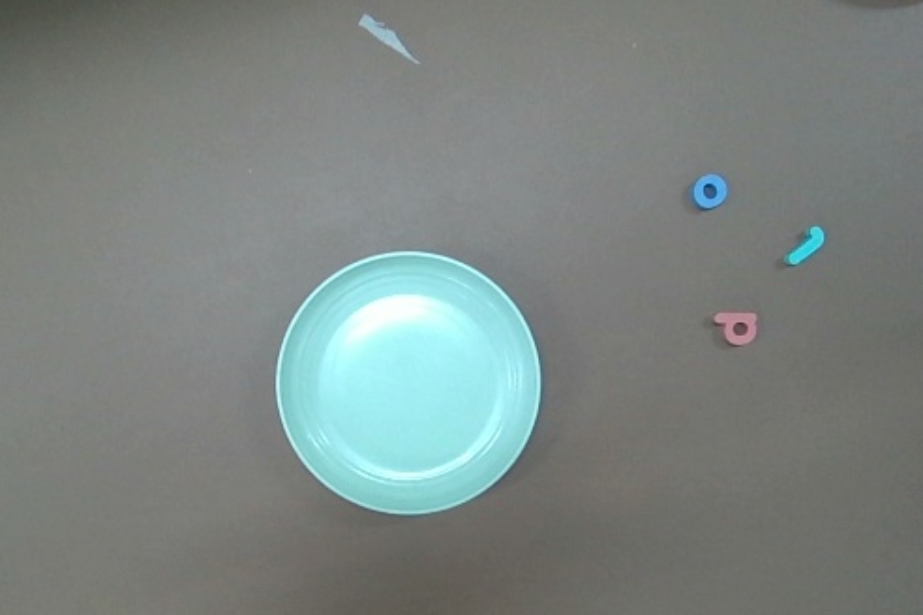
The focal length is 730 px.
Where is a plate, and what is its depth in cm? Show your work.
Pixel: (408, 366)
Edges: (276, 383), (539, 383)
Span in the image = 539 − 276 = 263 px
Actual span ≈ 19.7 cm
Distance from the camera = focal length × actual span / span in the image = 730 × 19.7 / 263 = 54.7 cm
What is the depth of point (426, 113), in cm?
54.9
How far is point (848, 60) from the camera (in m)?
0.539
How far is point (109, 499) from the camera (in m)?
0.583
